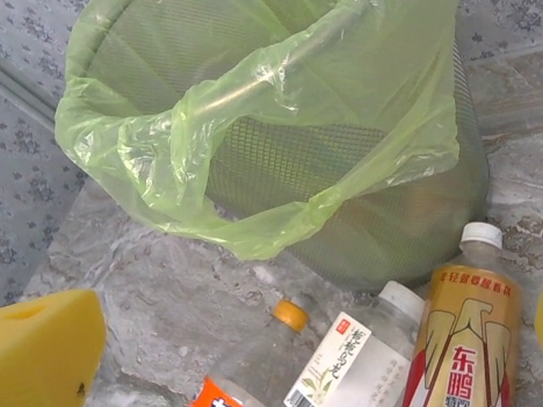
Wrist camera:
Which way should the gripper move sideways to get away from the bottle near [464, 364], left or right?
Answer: left
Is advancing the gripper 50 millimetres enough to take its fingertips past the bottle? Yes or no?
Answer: No
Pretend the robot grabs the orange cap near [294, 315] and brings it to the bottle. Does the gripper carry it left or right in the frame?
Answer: right
